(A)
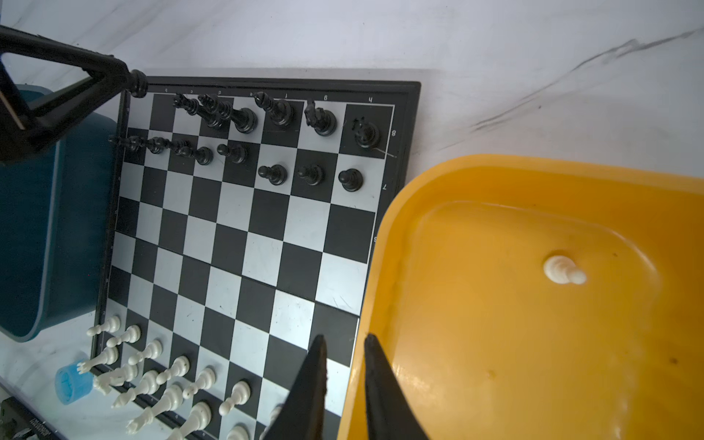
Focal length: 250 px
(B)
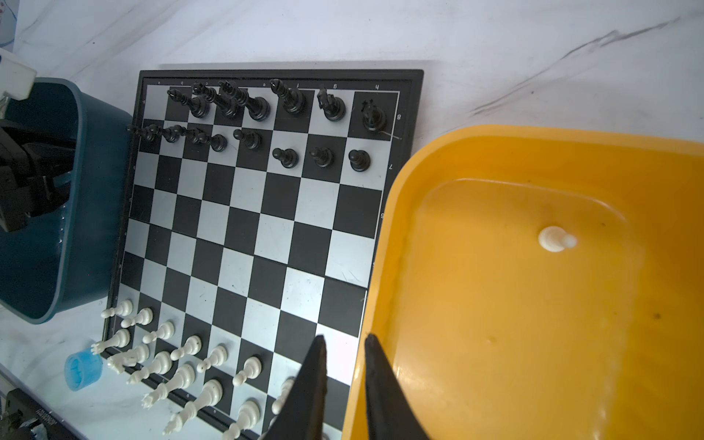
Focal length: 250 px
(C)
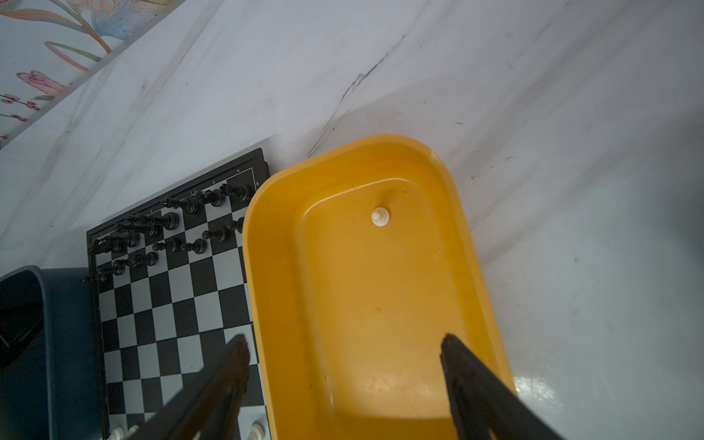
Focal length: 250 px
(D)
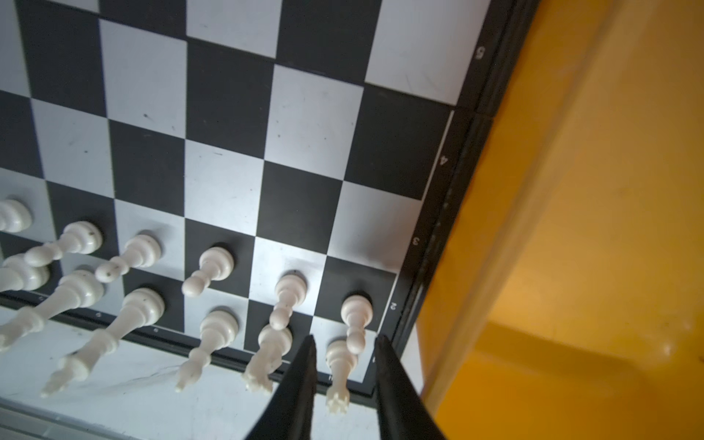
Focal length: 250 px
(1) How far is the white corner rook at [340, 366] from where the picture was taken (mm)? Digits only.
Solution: 125
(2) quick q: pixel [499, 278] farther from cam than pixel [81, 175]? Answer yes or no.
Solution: no
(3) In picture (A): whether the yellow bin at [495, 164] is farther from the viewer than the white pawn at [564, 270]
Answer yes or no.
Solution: no
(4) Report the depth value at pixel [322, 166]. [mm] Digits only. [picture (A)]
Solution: 189
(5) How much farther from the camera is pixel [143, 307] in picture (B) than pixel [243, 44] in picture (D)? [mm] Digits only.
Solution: 175
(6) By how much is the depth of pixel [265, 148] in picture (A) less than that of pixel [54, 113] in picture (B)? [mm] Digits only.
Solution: 113
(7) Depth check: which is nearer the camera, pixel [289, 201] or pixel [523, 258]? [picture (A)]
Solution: pixel [523, 258]
